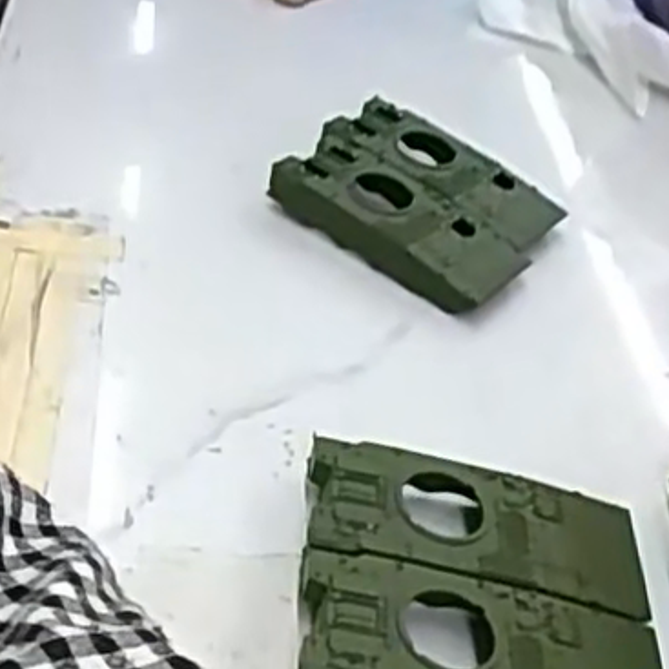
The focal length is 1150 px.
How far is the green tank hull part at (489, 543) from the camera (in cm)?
35.5
